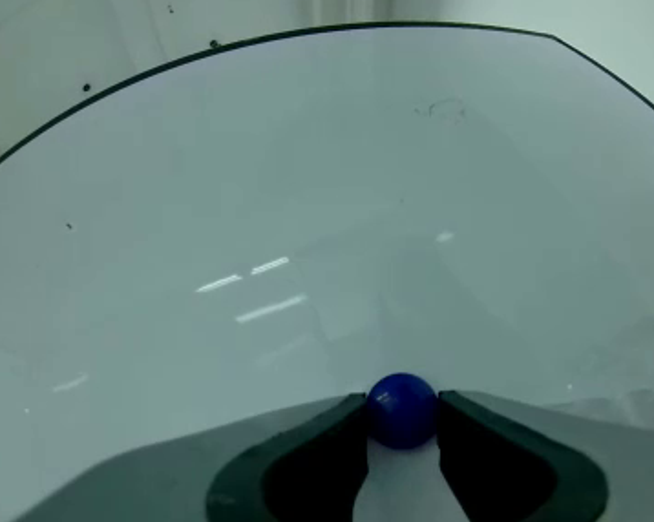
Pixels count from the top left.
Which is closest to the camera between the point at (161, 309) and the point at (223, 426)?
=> the point at (223, 426)
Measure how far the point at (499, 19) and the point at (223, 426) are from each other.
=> 166.8 cm
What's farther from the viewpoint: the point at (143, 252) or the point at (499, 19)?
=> the point at (499, 19)
